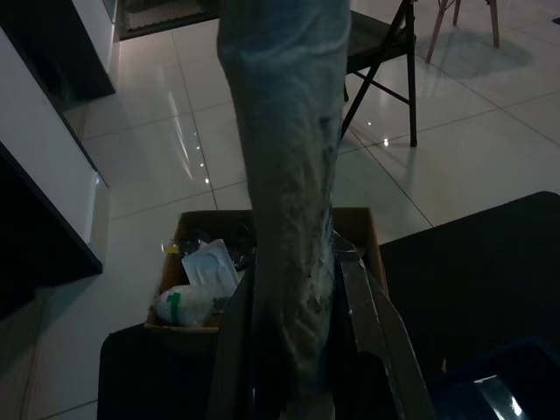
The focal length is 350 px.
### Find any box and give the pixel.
(360, 229)

